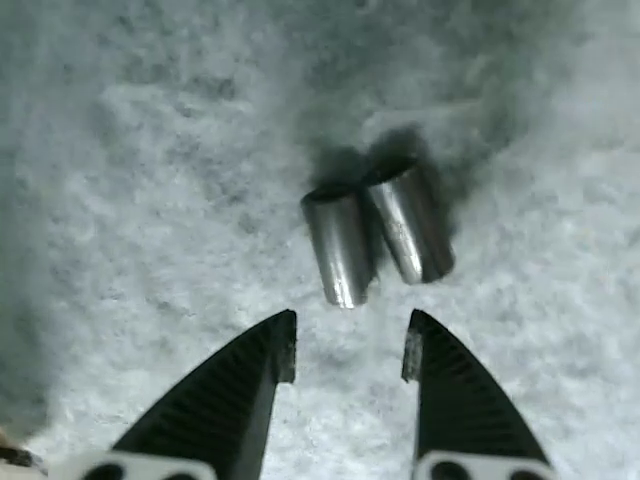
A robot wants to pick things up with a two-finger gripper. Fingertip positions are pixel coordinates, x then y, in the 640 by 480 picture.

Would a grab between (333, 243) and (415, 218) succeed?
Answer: No

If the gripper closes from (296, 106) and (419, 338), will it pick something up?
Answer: Yes

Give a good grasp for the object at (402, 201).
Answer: [[279, 262], [475, 198]]

